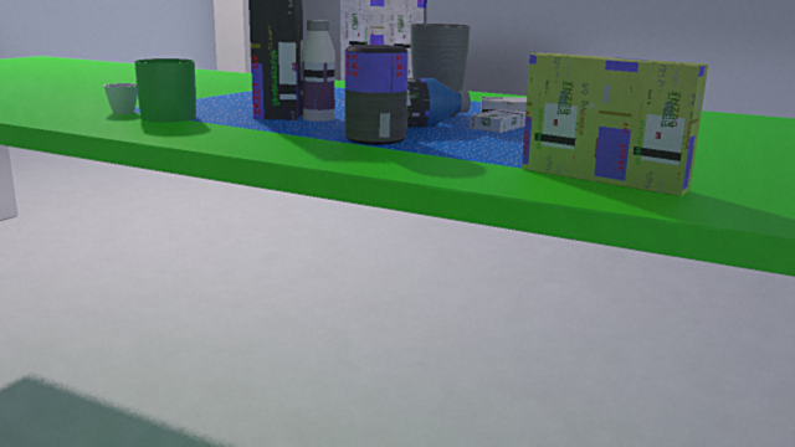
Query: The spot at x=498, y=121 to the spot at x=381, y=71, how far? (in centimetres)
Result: 19.1
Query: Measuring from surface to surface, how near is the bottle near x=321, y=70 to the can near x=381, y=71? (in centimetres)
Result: 10.9
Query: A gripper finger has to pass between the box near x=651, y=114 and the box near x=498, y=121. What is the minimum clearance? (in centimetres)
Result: 18.2
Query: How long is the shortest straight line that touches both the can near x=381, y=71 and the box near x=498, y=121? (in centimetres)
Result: 11.3
